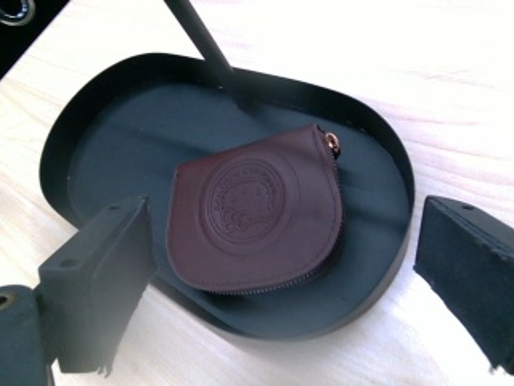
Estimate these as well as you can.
Q: If the brown embossed leather coin pouch were laid flat and centered on top of the black oval tray at (153, 116), would it overhang the edges?
A: no
Q: If you moved each item into the custom-cut foam slot meant for the other, which would refuse to go in, the black oval tray at (153, 116) or the brown embossed leather coin pouch?
A: the black oval tray
Q: Sorting the image centre and the black oval tray at (153, 116) by x descending, which comes first, the object or the centre?
A: the centre
